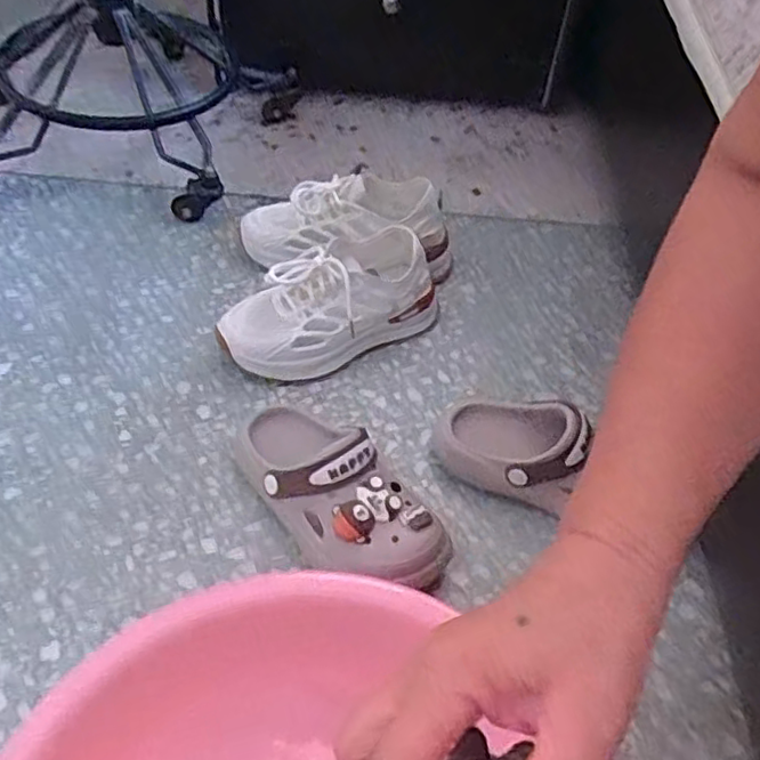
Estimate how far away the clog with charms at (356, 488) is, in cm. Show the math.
Edges: (273, 407), (426, 592)
Physical size parallel to the image plane ≈ 19.0 cm
Size in the image = √((426 − 273)² + (592 − 407)²) = 240 px
Focal length ≈ 720 px
Depth = focal length × physical size / size in the image = 720 × 19.0 / 240 = 57.0 cm
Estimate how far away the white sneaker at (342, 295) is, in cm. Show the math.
Edges: (225, 349), (428, 262)
Physical size parallel to the image plane ≈ 21.6 cm
Size in the image = √((428 − 225)² + (349 − 262)²) = 221 px
Depth = focal length × physical size / size in the image = 720 × 21.6 / 221 = 70.4 cm
